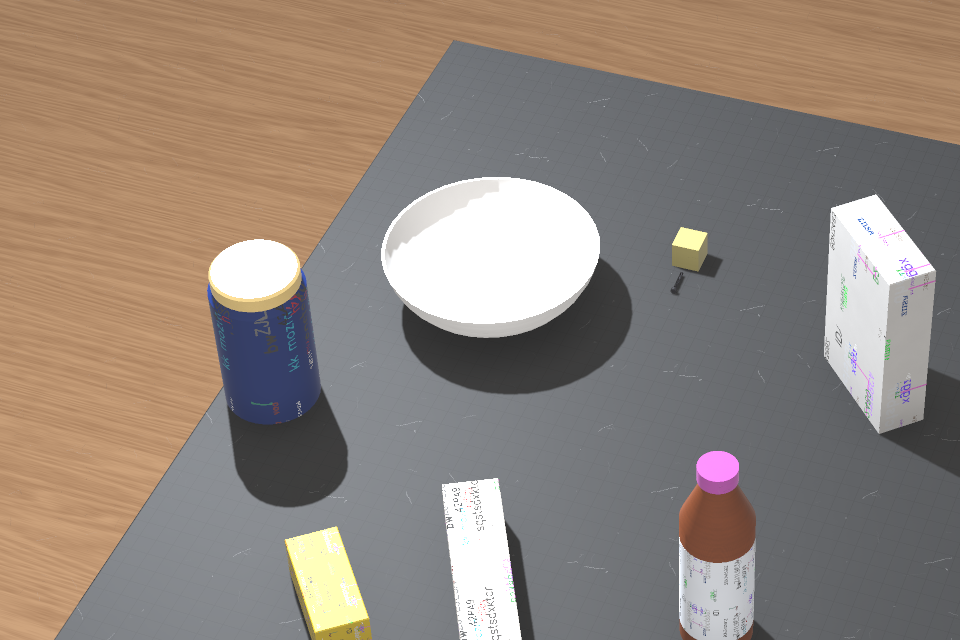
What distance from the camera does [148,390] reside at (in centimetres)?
351.9

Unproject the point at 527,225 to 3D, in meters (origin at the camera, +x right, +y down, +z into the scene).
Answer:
(0.042, -0.083, 2.258)

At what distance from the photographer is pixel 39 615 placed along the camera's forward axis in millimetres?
3238

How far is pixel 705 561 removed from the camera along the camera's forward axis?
185.5cm

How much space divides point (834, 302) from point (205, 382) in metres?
1.582

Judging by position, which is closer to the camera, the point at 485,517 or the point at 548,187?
the point at 485,517

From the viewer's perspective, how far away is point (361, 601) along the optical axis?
193.6cm

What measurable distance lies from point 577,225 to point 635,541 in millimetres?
333

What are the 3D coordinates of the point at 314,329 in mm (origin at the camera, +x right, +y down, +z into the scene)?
(-142, 8, 2209)

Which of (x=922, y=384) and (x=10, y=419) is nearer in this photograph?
(x=922, y=384)

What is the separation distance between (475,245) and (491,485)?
319 millimetres

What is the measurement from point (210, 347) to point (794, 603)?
173.5cm

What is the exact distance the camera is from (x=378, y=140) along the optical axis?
3880 mm

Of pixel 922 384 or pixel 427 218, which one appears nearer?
pixel 922 384

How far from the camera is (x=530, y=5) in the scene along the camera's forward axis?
4.103 metres

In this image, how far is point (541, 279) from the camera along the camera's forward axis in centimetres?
223.1

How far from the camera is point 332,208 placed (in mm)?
3772
